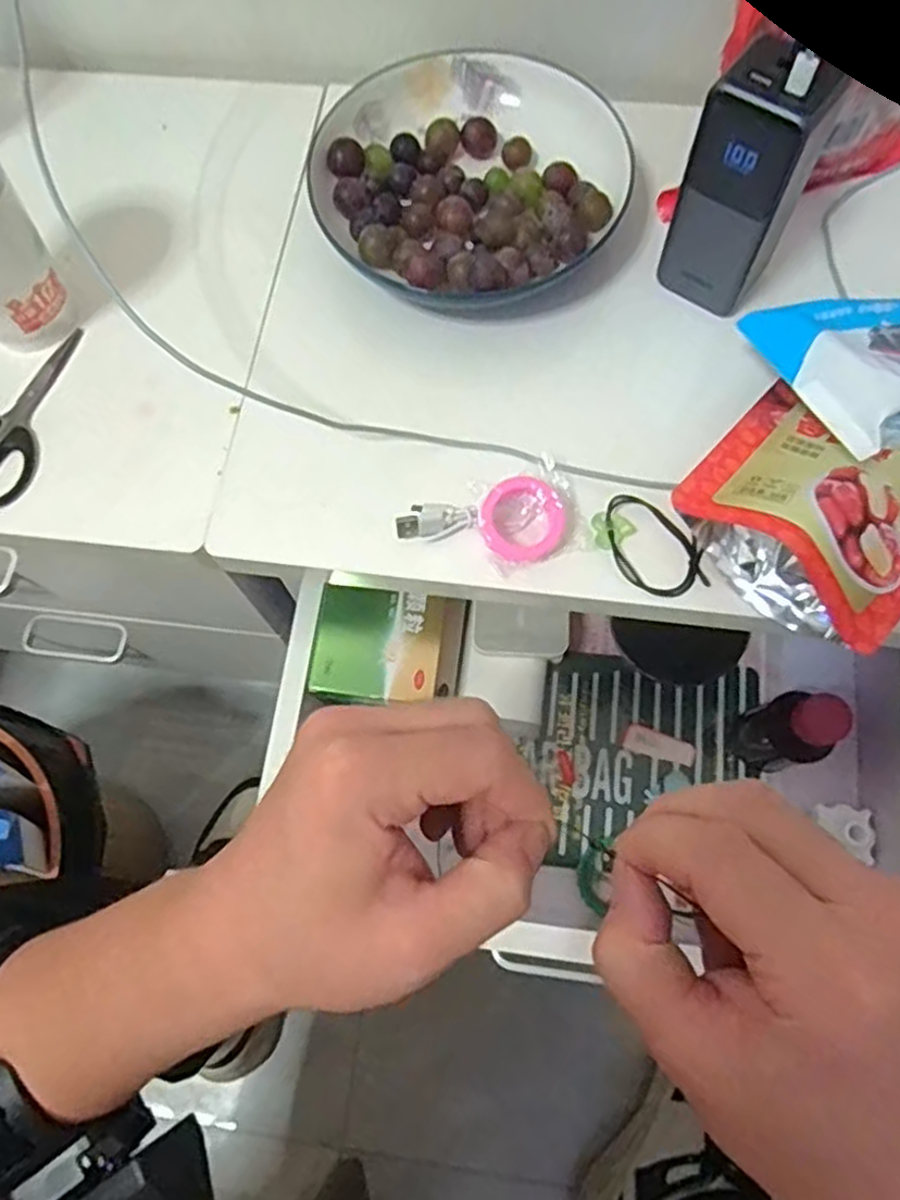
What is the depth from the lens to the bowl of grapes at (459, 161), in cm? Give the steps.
Edges: (306, 182), (634, 182)
True span parallel to the image plane ≈ 21.0 cm
Span in pixels = 634 − 306 = 328 px
Focal length ≈ 750 px
Distance = focal length × true span / span in pixels = 750 × 21.0 / 328 = 48.0 cm
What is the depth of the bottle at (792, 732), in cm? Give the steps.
Edges: (732, 741), (853, 719)
True span parallel to the image plane ≈ 7.7 cm
Span in pixels = √((853 − 732)² + (741 − 719)²) = 123 px
Distance = focal length × true span / span in pixels = 750 × 7.7 / 123 = 47.0 cm
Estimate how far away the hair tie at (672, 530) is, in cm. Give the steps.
Edges: (609, 501), (709, 587)
True span parallel to the image plane ≈ 7.2 cm
Span in pixels = √((709 − 609)² + (587 − 501)²) = 132 px
Distance = focal length × true span / span in pixels = 750 × 7.2 / 132 = 40.9 cm
